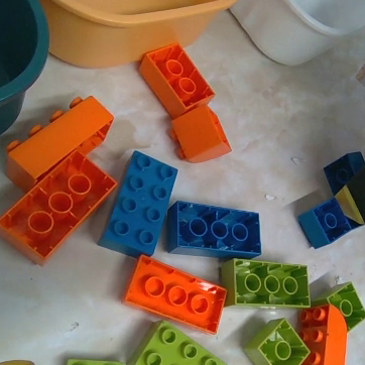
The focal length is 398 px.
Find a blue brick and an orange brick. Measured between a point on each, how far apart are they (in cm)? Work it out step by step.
Blue brick: at (142, 201), depth ≈ 25.2 cm
Orange brick: at (57, 203), depth ≈ 23.0 cm
Offset in the image plane ≈ 4.5 cm
Depth offset = 25.2 − 23.0 = 2.2 cm
Straight-line distance = √(offset in the image plane² + depth offset²) = √(4.5² + 2.2²) = 5.0 cm
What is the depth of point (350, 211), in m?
0.326
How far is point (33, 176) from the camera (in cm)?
21.2
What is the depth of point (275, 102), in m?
0.364
